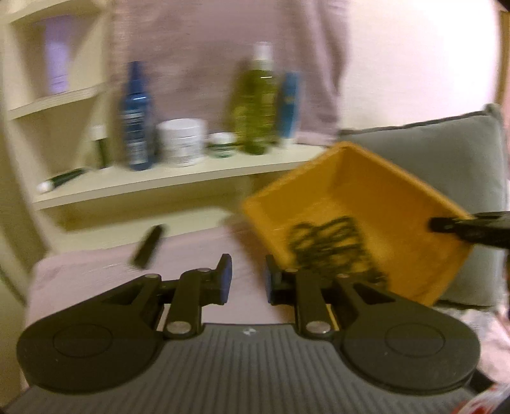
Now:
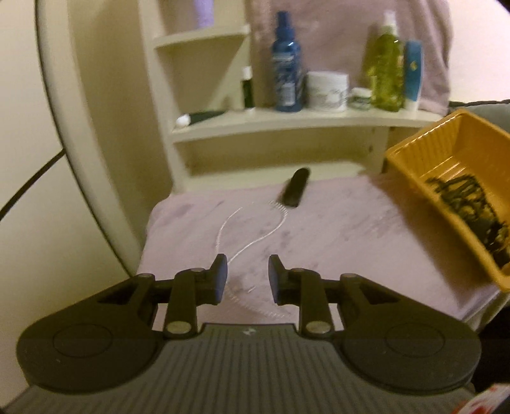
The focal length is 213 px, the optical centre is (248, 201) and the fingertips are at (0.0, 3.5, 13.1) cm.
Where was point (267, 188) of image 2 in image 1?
[123, 248]
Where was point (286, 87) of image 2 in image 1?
[136, 145]
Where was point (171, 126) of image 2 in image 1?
[35, 192]
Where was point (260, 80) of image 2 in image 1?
[118, 135]
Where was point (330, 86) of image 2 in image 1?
[178, 141]
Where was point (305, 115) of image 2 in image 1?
[153, 174]
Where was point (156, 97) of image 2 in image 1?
[18, 169]
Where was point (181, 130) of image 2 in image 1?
[43, 197]
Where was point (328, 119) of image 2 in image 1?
[175, 178]
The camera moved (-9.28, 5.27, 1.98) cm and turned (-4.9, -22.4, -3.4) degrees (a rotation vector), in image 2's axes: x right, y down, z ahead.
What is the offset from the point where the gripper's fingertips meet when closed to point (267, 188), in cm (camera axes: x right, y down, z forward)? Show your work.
Same point in image 1: (123, 248)
Lens distortion: too large to triangulate
Depth by eye ≈ 29.4 cm
Right of the camera = (x - centre x) × depth / focal length = (267 - 248) × 29.4 / 213 = 2.6 cm
Down from the camera = (y - centre y) × depth / focal length = (188 - 201) × 29.4 / 213 = -1.8 cm
Offset = (right, down, depth) - fingertips = (2.6, -1.8, 29.4) - (0.0, 3.5, 13.1) = (2.6, -5.3, 16.3) cm
Would closing now pinch that exact spot? no
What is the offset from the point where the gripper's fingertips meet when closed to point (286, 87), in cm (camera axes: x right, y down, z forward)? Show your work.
Same point in image 1: (136, 145)
Lens distortion: too large to triangulate
Depth by eye ≈ 25.1 cm
Right of the camera ≈ 5.1 cm
Down from the camera ≈ -15.1 cm
Offset = (right, down, depth) - fingertips = (5.1, -15.1, 25.1) - (0.0, 3.5, 13.1) = (5.1, -18.6, 12.0) cm
Would closing now pinch that exact spot? no
